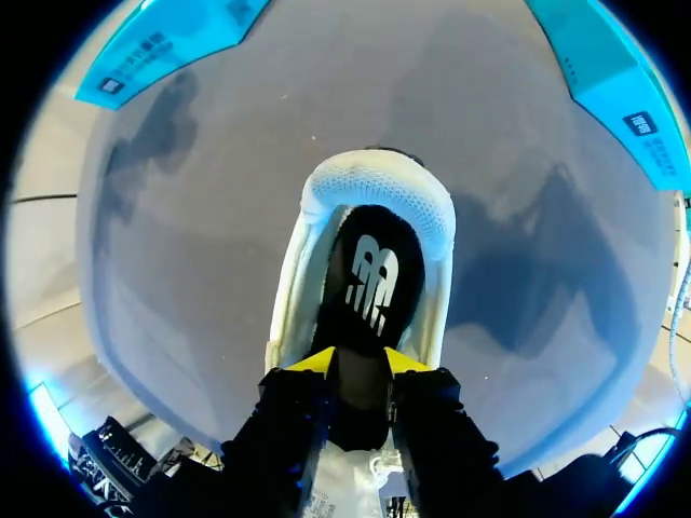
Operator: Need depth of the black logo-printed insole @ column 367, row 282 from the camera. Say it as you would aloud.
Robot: Thirteen centimetres
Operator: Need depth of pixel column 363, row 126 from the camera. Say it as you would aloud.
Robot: Sixteen centimetres
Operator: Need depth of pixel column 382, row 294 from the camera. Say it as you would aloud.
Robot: Thirteen centimetres
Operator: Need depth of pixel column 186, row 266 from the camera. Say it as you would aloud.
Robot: Eighteen centimetres
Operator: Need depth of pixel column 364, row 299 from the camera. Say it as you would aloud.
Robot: Fourteen centimetres
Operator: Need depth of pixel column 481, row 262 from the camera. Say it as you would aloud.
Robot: Seventeen centimetres
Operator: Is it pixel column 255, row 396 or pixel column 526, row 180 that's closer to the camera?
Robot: Pixel column 526, row 180
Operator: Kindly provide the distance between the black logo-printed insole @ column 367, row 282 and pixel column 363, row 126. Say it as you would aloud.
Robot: Twelve centimetres
